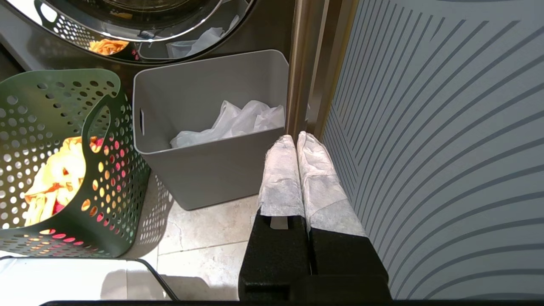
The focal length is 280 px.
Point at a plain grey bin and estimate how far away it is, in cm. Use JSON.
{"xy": [208, 172], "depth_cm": 62.0}
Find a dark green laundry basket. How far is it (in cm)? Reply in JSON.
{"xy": [61, 104], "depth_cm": 69.2}
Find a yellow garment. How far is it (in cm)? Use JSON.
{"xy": [59, 177], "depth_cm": 61.1}
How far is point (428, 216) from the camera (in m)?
0.212
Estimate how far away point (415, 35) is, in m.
0.207
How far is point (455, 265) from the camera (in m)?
0.188
